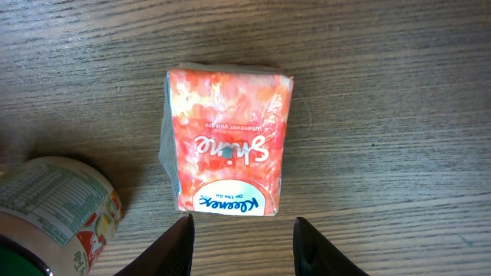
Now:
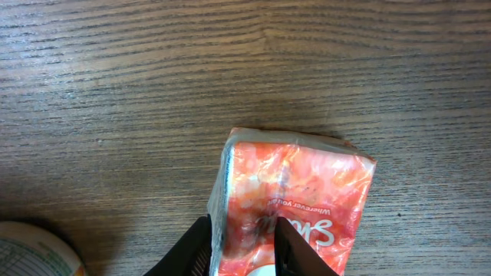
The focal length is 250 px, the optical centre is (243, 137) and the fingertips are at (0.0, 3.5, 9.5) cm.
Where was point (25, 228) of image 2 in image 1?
[69, 160]
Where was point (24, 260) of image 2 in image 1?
[73, 180]
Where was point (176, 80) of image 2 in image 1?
[177, 32]
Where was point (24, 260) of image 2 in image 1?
[72, 180]
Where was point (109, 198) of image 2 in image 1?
[130, 136]
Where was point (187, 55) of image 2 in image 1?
[184, 9]
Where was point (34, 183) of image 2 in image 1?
[71, 126]
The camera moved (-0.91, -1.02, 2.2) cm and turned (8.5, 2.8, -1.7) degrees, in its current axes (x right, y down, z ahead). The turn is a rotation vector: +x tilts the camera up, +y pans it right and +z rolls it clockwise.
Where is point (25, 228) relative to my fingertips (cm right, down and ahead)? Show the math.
In image 1: (69, 160)
Lens distortion: small
Without the rotation = (69, 160) rotated by (-8.5, -2.8, 1.7) degrees = (44, 194)
Disparity in y = 194 - 228 = -34 px
Pixels from centre = 194 - 137 = 57 px
Depth = (focal length × move down - pixels from centre × move ahead) / disparity = (250 × (-1.02) - 57 × 2.2) / (-34) = (-255 - 125.4) / (-34) = -380.4 / (-34) = 11.2 cm
Right of the camera = (x - centre x) × depth / focal length = (25 - 243) × 11.2 / 250 = -9.8 cm
Down from the camera = (y - centre y) × depth / focal length = (228 - 137) × 11.2 / 250 = 4.1 cm
Offset = (right, down, depth) - fingertips = (-9.8, 4.1, 11.2) - (0.0, 3.5, 9.5) = (-9.8, 0.6, 1.7) cm
Would closing now pinch that exact spot? no
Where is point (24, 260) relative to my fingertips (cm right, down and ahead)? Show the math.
In image 1: (73, 180)
Lens distortion: small
Without the rotation = (73, 180) rotated by (-8.5, -2.8, 1.7) degrees = (46, 216)
Disparity in y = 216 - 260 = -44 px
Pixels from centre = 216 - 137 = 79 px
Depth = (focal length × move down - pixels from centre × move ahead) / disparity = (250 × (-1.02) - 79 × 2.2) / (-44) = (-255 - 173.8) / (-44) = -428.8 / (-44) = 9.7 cm
Right of the camera = (x - centre x) × depth / focal length = (24 - 243) × 9.7 / 250 = -8.5 cm
Down from the camera = (y - centre y) × depth / focal length = (260 - 137) × 9.7 / 250 = 4.8 cm
Offset = (right, down, depth) - fingertips = (-8.5, 4.8, 9.7) - (0.0, 3.5, 9.5) = (-8.5, 1.3, 0.2) cm
Would closing now pinch that exact spot? no
